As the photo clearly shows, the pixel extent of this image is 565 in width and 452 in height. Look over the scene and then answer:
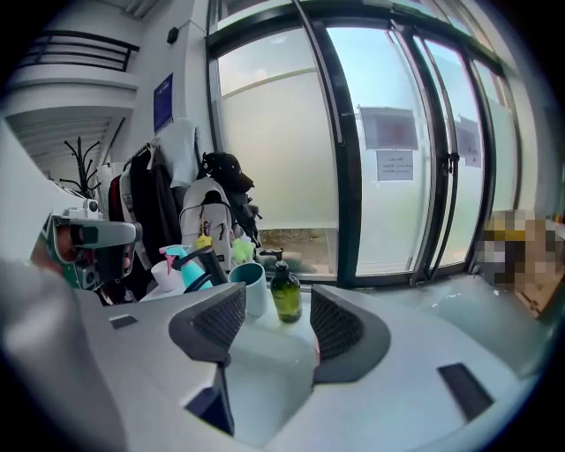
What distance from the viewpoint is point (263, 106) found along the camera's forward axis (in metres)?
0.847

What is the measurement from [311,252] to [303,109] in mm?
1185

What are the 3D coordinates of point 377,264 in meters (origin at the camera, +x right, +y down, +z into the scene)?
(0.870, 0.386, 1.018)

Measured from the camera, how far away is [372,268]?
3.428 ft

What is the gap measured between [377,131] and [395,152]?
7.76 inches

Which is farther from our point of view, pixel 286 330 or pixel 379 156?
pixel 379 156

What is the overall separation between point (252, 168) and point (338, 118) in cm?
73.4

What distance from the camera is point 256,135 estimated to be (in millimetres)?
945

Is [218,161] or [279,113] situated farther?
[279,113]

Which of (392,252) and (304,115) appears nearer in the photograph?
(304,115)

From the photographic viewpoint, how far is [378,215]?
886 millimetres

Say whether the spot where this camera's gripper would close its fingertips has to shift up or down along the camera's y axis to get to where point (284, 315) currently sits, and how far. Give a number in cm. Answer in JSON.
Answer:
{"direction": "down", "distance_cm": 15.4}

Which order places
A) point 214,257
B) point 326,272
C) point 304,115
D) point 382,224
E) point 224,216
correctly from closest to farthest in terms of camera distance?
point 214,257 < point 224,216 < point 304,115 < point 382,224 < point 326,272

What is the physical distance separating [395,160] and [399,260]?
86.9cm

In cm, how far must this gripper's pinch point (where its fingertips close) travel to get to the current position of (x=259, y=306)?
22.8

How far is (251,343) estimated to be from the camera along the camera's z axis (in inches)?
9.49

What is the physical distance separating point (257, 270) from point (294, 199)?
0.815 meters

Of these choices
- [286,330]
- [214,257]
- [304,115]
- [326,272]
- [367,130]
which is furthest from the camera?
[326,272]

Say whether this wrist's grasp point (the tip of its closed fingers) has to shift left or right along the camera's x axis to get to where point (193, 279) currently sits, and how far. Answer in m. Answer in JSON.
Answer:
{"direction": "left", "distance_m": 0.245}

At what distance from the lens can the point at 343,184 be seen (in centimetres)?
81.8

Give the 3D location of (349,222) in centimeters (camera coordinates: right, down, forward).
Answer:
(49.4, 0.2, 90.3)

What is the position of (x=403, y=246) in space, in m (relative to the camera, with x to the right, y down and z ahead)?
(1.064, 0.217, 0.901)

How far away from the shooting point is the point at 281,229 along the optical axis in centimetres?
116.5

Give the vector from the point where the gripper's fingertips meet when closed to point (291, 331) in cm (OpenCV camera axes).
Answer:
(3.1, 18.8, 13.6)

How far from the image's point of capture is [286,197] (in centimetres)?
105.6

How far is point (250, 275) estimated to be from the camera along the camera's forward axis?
1.001 ft

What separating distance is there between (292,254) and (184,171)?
113.2 cm
